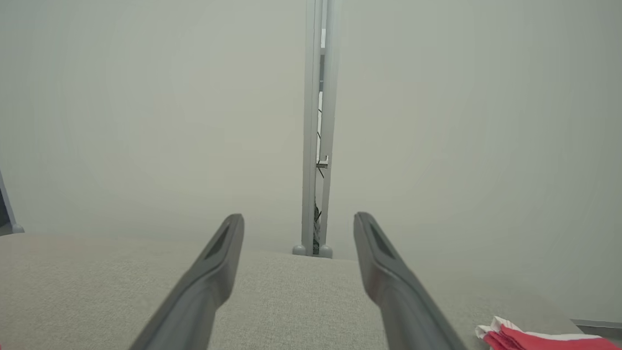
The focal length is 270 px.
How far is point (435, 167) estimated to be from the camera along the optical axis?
69.6 cm

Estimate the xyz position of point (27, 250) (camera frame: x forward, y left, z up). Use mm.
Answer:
(471, 544, -145)

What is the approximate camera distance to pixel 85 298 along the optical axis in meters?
0.333

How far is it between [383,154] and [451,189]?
19.3cm

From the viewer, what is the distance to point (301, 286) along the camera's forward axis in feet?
1.281

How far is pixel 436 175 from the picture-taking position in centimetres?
70.1

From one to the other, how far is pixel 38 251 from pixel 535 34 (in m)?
1.102

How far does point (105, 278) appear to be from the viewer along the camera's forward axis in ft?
1.247

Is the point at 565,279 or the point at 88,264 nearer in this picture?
the point at 88,264

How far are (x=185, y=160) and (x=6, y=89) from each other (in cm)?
56.9

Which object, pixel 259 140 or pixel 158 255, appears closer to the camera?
pixel 158 255

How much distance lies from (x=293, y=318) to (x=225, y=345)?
8.3cm

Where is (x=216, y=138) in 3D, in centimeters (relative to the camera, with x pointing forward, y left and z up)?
(71.6, 25.4, 9.8)

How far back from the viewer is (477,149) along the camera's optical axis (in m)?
0.675

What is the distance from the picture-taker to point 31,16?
639 millimetres

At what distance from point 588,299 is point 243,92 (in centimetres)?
107.5

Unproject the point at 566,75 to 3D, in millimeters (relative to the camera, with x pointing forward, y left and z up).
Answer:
(611, -563, 219)

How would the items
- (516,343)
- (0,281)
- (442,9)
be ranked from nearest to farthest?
(516,343) → (0,281) → (442,9)

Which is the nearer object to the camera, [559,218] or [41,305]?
[41,305]

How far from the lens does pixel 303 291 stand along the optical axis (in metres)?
0.380

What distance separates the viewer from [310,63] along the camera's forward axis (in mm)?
664

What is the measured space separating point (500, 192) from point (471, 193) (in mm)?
68

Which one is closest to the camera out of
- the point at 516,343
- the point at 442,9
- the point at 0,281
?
the point at 516,343
